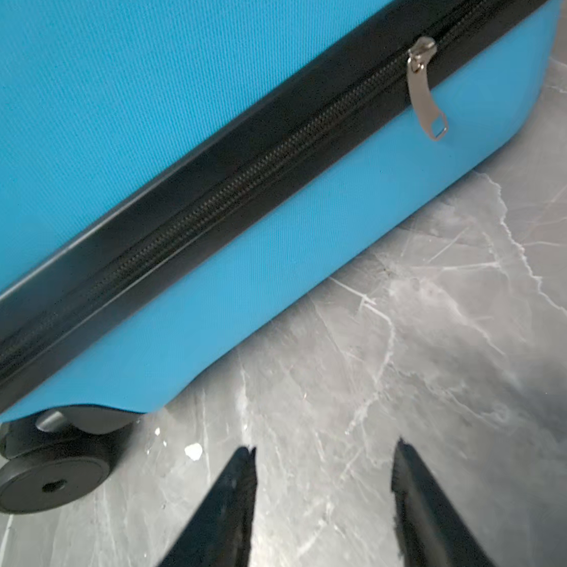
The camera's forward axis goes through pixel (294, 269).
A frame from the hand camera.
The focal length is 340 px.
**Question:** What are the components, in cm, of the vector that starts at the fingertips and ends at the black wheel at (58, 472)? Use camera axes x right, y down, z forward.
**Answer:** (-15.4, 6.4, 10.8)

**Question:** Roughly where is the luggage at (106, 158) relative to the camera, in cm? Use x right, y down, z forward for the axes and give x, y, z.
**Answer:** (-6.7, -3.1, 10.7)

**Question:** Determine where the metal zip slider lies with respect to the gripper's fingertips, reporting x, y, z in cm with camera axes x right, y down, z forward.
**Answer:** (3.8, -12.3, 3.0)

